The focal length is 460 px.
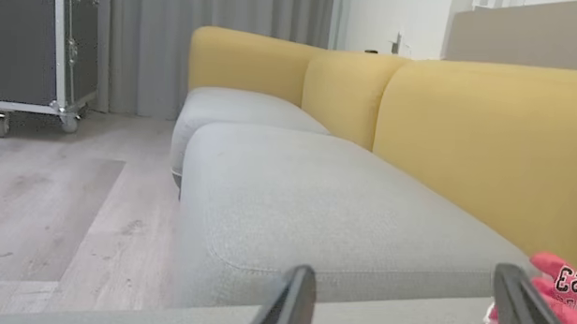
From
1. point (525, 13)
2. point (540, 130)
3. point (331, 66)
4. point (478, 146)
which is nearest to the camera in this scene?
point (540, 130)

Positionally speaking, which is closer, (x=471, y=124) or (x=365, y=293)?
(x=365, y=293)

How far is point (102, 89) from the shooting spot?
3457mm

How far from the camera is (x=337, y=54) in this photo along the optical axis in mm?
2346

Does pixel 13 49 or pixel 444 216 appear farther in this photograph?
pixel 13 49

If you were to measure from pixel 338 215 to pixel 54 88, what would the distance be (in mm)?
2041

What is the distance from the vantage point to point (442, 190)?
3.698 feet

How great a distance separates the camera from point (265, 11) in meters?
3.539

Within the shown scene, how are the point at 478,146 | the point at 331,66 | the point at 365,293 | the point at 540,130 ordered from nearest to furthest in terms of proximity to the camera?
the point at 365,293 < the point at 540,130 < the point at 478,146 < the point at 331,66

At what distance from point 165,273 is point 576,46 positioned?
123.7 centimetres

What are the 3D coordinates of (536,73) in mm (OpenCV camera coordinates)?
(521, -197, 927)

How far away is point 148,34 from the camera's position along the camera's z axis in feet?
11.315

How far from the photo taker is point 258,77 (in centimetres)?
277.1

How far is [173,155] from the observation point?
1.774 metres

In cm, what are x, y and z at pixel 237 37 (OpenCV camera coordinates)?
(-25.4, -66.4, 278.0)

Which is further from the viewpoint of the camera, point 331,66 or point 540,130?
point 331,66

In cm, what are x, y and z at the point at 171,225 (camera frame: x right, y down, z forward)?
(-36.2, 20.7, 157.2)

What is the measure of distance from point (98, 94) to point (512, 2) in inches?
104.99

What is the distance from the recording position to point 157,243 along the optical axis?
1.415 metres

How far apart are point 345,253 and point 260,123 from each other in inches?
45.13

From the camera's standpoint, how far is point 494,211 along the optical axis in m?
0.896

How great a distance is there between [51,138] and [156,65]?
1.142 metres

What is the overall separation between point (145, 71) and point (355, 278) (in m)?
3.151
